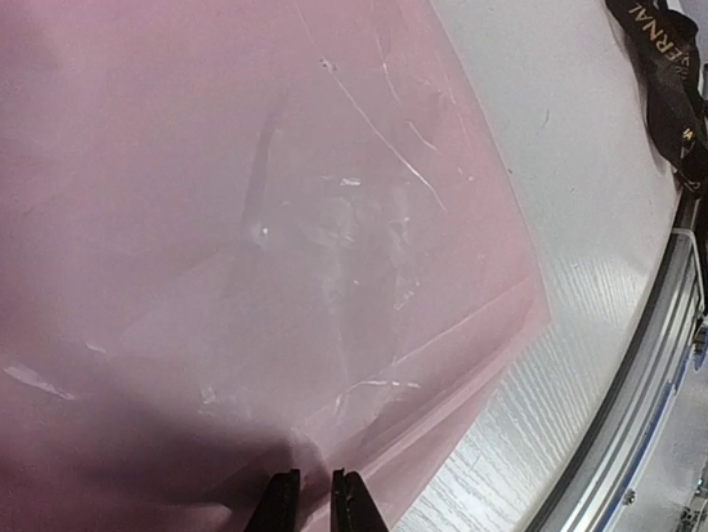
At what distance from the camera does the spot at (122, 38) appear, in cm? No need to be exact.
7

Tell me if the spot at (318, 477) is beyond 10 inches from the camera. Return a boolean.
False

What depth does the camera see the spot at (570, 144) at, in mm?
164

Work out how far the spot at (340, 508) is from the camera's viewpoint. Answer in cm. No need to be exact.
8

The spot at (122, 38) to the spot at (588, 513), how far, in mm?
281

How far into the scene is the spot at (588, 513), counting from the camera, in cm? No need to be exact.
19

